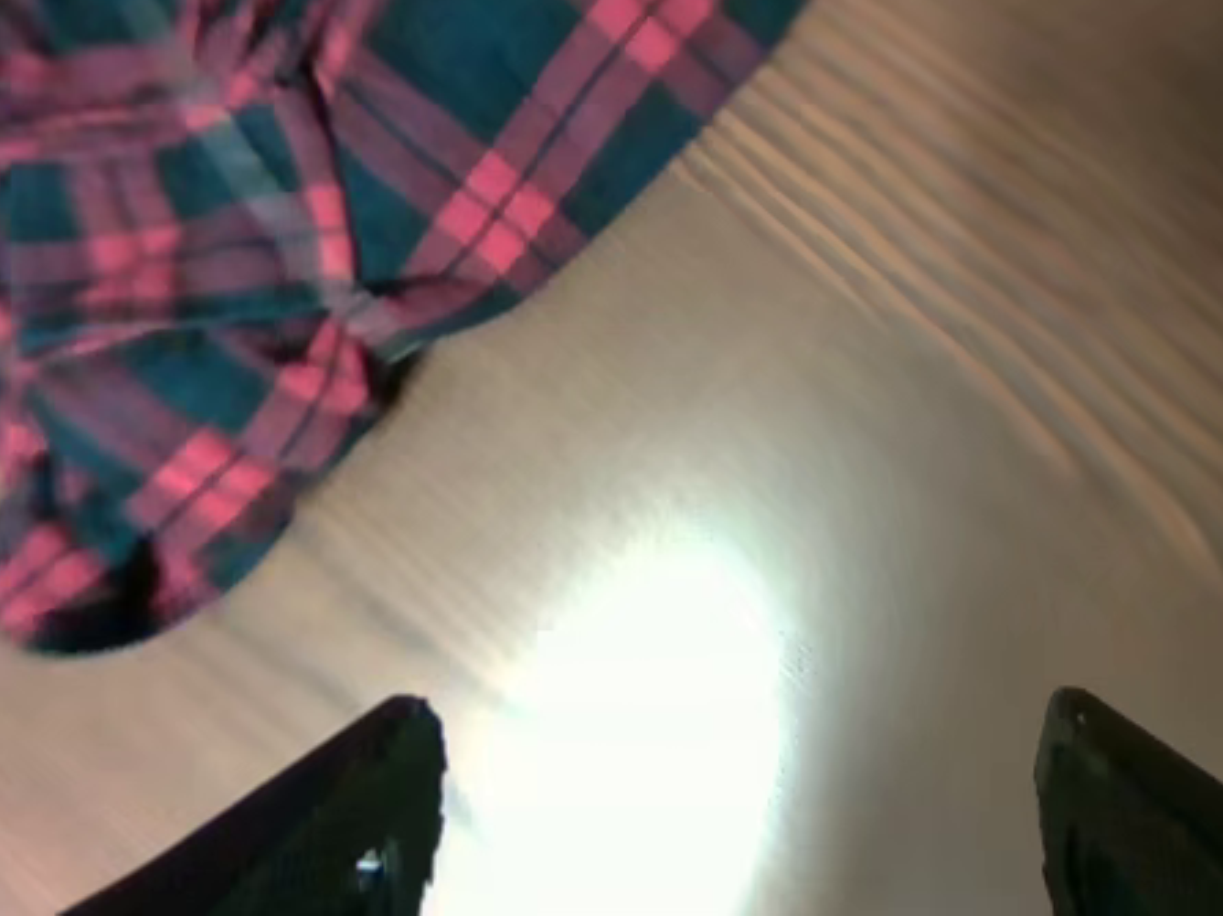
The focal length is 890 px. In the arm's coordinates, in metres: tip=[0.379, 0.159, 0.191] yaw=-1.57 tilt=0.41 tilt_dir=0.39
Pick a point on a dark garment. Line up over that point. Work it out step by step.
Dark garment: at (239, 157)
Going straight down, the gripper lands at: (816, 482)
Gap right in the image ~ -0.197 m
Gap up in the image ~ 0.108 m
Image right, in the arm's axes = (cos(yaw), sin(yaw)) = (cos(-1.57), sin(-1.57)) = (0.001, -1.000)
Image up, in the arm's axes = (-sin(yaw), cos(yaw)) = (1.000, 0.001)
Move = gap right * image right + gap up * image up = -0.197 * (0.001, -1.000) + 0.108 * (1.000, 0.001) = (0.108, 0.197) m
Target = tip + move = (0.379, 0.159) + (0.108, 0.197) = (0.487, 0.356) m
Distance to move = sqrt(0.108**2 + 0.197**2) = 0.225 m
Lined up already (within 0.02 m)? 0.225 >= 0.02, so no
